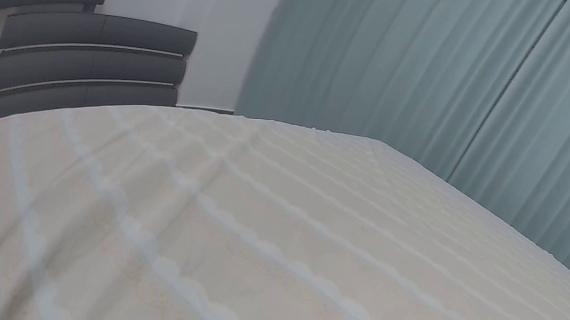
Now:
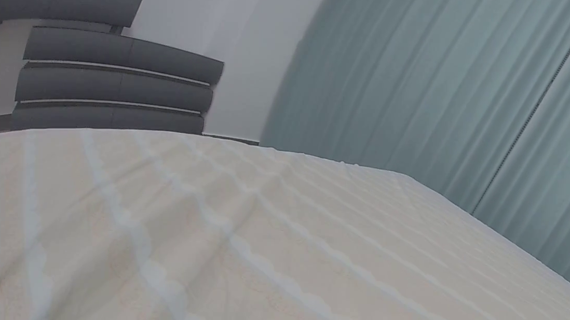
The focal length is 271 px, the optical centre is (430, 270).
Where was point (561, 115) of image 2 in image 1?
[539, 83]
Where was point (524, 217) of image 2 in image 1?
[499, 184]
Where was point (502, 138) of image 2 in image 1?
[479, 105]
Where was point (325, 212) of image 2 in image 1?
[289, 174]
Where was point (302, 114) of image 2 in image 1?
[278, 82]
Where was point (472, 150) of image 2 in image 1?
[448, 116]
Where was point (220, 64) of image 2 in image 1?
[193, 34]
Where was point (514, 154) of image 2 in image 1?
[490, 122]
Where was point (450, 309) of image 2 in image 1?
[401, 260]
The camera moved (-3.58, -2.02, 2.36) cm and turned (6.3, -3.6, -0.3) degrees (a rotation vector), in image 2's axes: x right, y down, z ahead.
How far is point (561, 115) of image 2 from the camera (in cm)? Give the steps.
Match in image 1: (539, 83)
Lens distortion: too large to triangulate
Estimated depth: about 117.2 cm
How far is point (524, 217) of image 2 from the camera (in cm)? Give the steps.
Match in image 1: (499, 184)
Lens distortion: small
Corrected for the turn = (499, 184) rotated by (-6.3, 3.6, 0.3) degrees = (516, 215)
Shift in x = 516 - 524 = -8 px, too small to triangulate
Estimated depth: about 133.8 cm
